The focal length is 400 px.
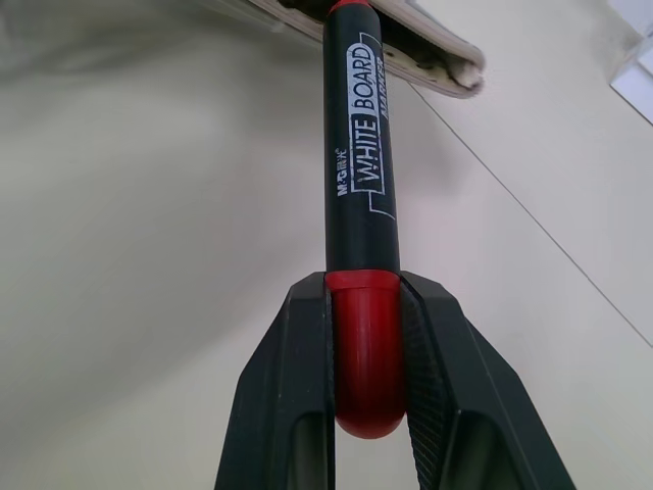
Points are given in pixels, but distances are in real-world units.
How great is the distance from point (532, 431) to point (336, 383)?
0.04 meters

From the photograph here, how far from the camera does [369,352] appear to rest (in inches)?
3.08

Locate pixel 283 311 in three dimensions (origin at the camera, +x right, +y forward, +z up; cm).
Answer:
(-0.7, 7.5, -1.2)

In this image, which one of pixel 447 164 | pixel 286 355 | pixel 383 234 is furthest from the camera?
pixel 447 164

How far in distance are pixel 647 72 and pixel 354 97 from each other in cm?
39.5

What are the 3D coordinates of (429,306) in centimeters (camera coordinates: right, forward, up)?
(2.0, 7.4, -1.1)

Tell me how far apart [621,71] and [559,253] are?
0.24m

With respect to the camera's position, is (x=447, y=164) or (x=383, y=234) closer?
(x=383, y=234)

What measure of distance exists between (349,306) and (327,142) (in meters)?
0.04

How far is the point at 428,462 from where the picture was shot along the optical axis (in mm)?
66

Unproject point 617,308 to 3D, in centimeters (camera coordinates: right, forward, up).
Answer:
(18.7, 25.0, -4.0)

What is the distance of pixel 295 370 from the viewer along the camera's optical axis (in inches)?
2.48

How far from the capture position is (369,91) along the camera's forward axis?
102mm

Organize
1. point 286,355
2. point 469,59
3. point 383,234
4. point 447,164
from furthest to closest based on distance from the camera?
point 447,164
point 469,59
point 383,234
point 286,355

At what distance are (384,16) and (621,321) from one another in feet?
0.77

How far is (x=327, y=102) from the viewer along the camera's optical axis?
0.345 feet

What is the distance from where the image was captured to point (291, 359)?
0.06 m

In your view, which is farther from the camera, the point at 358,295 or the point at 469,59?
the point at 469,59

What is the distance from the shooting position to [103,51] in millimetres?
184

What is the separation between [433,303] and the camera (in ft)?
0.24

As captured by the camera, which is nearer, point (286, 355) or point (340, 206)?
point (286, 355)

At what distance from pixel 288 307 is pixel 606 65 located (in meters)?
0.47

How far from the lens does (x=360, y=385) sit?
0.08 meters
